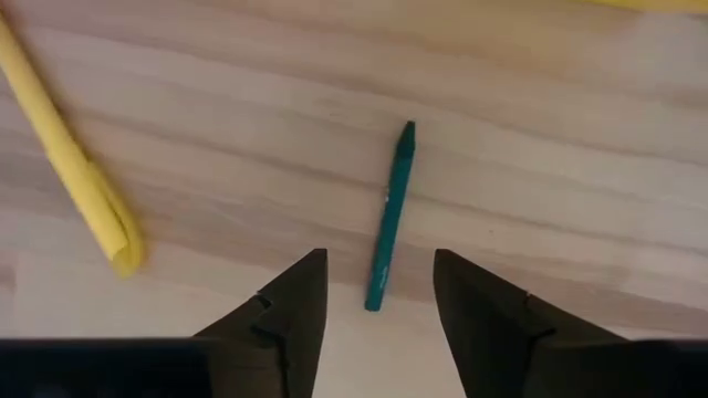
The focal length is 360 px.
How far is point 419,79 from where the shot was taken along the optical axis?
14.7cm

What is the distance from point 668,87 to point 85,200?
249 mm

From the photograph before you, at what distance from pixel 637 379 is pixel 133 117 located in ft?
0.587

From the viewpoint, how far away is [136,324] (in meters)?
0.182

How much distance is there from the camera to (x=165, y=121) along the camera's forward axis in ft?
0.505

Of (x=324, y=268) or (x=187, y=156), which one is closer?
(x=324, y=268)

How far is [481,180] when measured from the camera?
0.516 feet

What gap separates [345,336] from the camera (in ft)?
0.590

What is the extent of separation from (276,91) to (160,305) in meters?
0.121

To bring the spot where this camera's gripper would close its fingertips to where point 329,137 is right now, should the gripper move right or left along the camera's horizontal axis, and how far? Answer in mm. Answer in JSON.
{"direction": "left", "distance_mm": 20}

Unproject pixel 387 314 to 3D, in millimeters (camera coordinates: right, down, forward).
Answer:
(18, 56, 176)

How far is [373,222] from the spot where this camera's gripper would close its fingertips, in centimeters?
5.5

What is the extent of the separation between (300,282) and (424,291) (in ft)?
0.349

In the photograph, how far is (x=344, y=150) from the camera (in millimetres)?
155

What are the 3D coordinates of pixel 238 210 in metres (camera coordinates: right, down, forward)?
(-0.051, 0.005, 0.164)

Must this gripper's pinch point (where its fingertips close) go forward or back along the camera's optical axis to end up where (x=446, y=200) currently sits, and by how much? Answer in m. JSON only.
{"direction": "forward", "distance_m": 0.051}

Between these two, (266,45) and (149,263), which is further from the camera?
(149,263)

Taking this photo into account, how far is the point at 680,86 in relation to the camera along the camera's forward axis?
0.145 metres

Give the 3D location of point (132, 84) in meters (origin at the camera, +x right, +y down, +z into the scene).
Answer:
(-0.092, -0.049, 0.150)

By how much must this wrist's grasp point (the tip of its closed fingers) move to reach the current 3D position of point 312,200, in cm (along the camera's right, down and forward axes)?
(-2.7, -1.8, 5.3)

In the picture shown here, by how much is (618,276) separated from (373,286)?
0.116 metres

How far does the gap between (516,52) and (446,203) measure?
6.8cm

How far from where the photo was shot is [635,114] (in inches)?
5.82

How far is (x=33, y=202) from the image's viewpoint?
0.166m

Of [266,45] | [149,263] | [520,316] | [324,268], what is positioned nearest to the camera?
[520,316]

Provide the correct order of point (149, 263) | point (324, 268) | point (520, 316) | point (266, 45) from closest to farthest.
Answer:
point (520, 316), point (324, 268), point (266, 45), point (149, 263)
